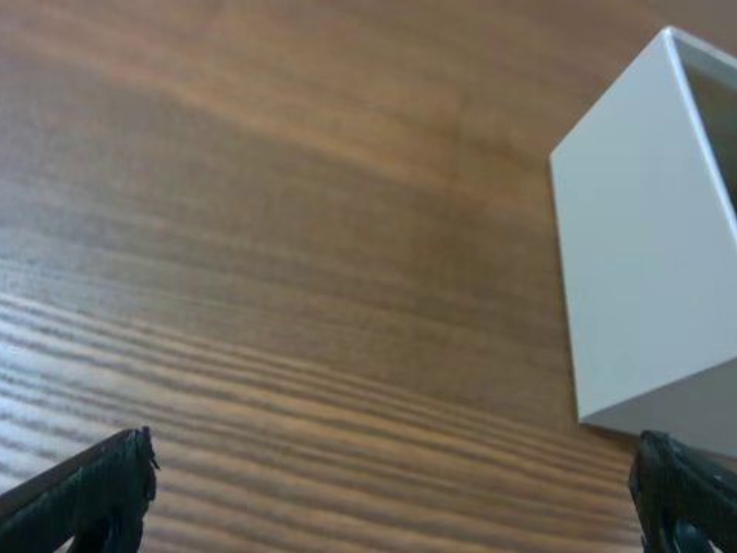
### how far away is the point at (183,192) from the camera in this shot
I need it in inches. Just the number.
9.2

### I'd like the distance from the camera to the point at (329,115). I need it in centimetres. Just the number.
28.9

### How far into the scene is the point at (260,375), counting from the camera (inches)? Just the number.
7.9

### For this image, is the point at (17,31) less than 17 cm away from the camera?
no

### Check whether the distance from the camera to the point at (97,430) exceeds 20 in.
no

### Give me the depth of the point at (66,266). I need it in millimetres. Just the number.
199

